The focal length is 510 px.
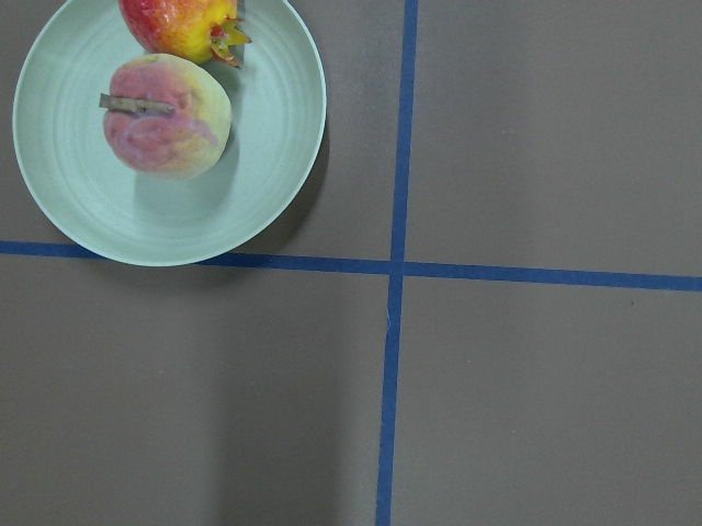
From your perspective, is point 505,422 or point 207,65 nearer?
point 505,422

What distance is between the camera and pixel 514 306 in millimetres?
367

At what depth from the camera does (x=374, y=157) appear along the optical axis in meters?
0.382

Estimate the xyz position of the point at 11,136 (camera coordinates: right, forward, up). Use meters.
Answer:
(-0.268, 0.397, 0.098)

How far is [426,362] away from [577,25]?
0.279 meters

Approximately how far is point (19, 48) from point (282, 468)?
38.8cm

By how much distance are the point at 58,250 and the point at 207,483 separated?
0.687 feet

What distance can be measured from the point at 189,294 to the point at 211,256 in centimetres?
4.4

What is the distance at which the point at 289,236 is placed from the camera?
14.95 inches

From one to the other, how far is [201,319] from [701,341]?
0.362 meters

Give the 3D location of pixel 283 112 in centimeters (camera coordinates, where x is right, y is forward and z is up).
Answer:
(-5.1, 38.0, 11.2)

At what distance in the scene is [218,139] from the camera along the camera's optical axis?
34.0 cm

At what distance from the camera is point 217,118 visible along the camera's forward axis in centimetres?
33.4

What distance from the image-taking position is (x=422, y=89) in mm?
385

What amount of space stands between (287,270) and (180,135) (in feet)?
0.396

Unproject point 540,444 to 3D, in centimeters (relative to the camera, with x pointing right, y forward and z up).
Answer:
(13.4, 35.8, -13.0)

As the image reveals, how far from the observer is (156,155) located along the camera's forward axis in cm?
31.8

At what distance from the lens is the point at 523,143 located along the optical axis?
1.238 feet

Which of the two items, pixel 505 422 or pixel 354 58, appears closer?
pixel 505 422

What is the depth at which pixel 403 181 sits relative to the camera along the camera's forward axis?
0.379 metres
